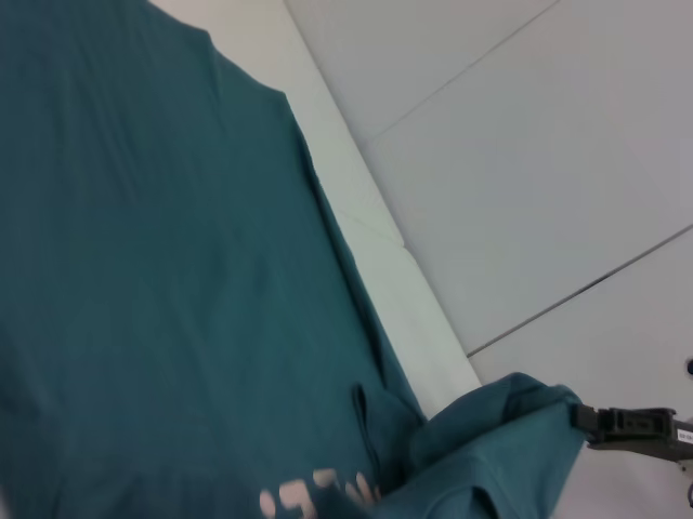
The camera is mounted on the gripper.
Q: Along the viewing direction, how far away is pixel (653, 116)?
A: 88.4cm
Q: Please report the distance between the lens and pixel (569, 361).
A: 87.5cm
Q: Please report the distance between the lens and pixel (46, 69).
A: 40.9cm
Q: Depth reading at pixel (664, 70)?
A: 88.9cm
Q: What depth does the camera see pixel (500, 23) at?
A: 101.1cm
